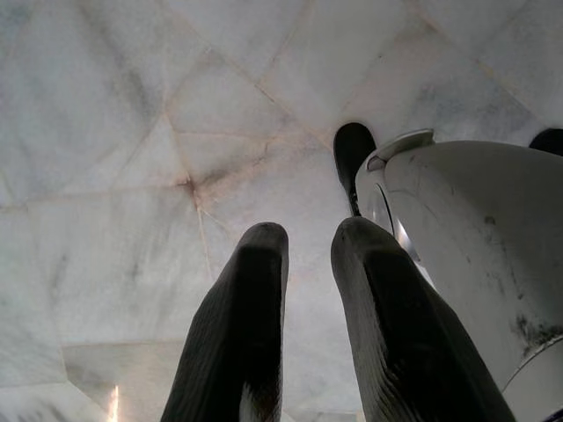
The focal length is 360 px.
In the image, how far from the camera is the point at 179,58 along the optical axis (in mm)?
621

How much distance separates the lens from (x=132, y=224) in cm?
70.4

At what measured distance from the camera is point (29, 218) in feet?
2.40

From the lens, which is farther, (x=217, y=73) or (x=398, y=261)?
(x=217, y=73)

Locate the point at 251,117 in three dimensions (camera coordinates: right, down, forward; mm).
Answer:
(-59, -163, 630)

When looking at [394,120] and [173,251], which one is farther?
[173,251]

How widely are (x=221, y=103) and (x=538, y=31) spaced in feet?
1.71

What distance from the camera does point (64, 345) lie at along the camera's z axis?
789mm

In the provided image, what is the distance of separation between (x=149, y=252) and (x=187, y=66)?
362 mm

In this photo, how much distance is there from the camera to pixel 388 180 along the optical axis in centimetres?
28.5

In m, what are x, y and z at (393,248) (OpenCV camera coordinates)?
(0.024, 0.008, 0.077)

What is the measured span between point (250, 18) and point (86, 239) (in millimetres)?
529

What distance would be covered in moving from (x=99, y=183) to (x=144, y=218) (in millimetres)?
110

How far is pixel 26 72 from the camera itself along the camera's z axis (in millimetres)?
660

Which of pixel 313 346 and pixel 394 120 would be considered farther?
pixel 313 346

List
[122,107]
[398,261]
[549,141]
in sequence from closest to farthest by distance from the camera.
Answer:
1. [398,261]
2. [549,141]
3. [122,107]

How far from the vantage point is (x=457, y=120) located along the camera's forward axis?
59.5cm

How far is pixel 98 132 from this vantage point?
2.192 ft

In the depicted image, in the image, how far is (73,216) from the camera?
71.7 cm

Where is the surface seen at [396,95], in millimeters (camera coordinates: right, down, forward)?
(187, -192, 598)

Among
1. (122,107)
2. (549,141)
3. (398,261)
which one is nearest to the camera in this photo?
(398,261)

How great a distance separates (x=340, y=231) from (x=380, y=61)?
57.6 cm

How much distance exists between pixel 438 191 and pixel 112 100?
0.65 m
